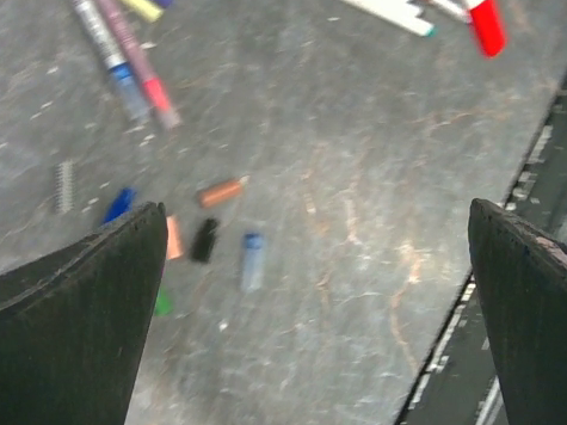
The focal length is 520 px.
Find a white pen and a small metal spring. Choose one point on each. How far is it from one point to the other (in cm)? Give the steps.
White pen: pixel (407, 22), depth: about 46.9 cm
Small metal spring: pixel (66, 168), depth: about 36.7 cm
Difference across the image: about 29.1 cm
Depth difference = 46.9 - 36.7 = 10.2 cm
Total distance = sqrt(difference across the image^2 + depth difference^2) = sqrt(29.1^2 + 10.2^2) = 30.8 cm
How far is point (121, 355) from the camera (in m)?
0.113
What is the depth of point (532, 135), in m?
0.500
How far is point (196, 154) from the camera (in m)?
0.399
